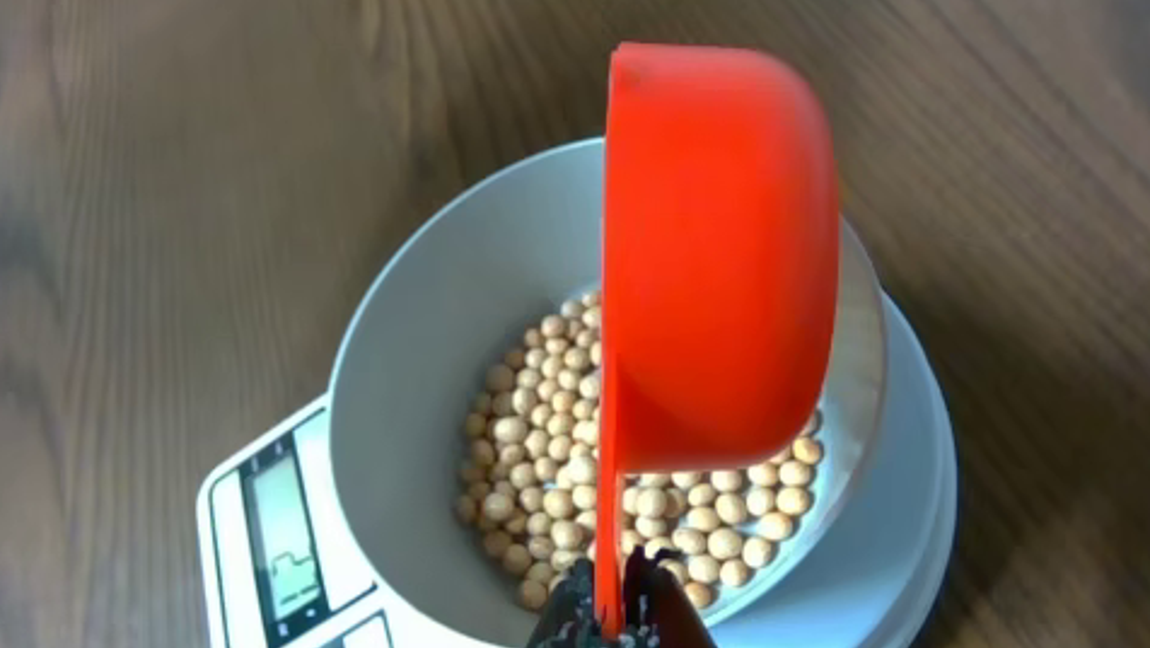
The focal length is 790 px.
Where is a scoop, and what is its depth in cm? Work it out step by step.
Pixel: (723, 228)
Opposite edges: (603, 339), (830, 343)
Apparent size = sqrt((830 - 603)^2 + (343 - 339)^2) = 227 px
Real size: about 3.0 cm
Depth = focal length * real size / apparent size = 790 * 3.0 / 227 = 10.4 cm
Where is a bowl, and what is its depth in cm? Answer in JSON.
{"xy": [501, 255], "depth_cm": 20.2}
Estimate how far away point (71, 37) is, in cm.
49.8
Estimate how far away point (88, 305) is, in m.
0.359
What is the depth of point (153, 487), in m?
0.294
